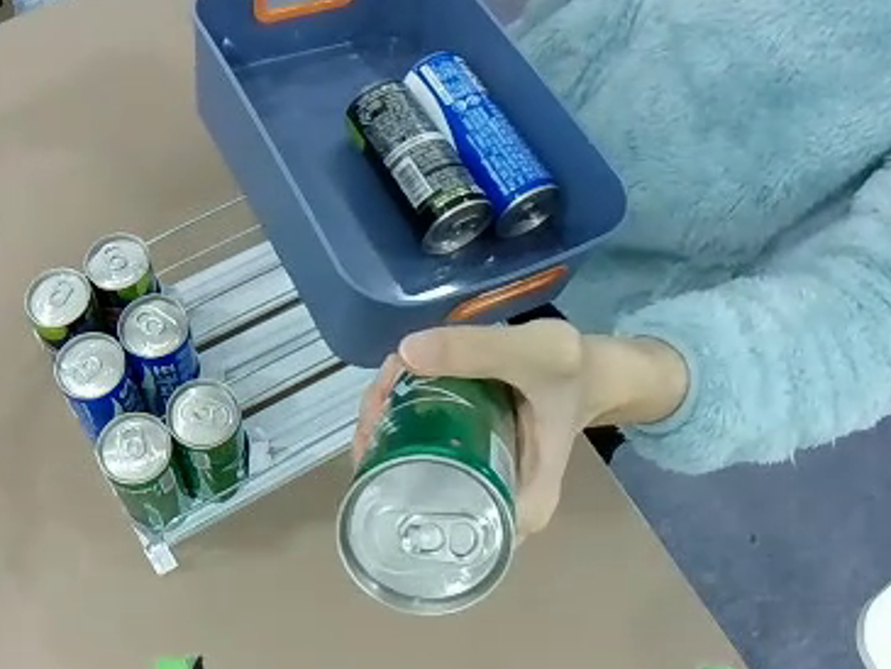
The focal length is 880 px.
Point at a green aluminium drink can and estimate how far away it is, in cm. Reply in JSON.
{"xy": [206, 411], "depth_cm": 58.8}
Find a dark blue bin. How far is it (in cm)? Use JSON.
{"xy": [289, 52], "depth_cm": 59.7}
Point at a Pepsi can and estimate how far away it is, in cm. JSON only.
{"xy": [506, 167], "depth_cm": 54.1}
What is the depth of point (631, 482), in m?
1.770
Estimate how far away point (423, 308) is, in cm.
47.8
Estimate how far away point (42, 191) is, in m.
0.795
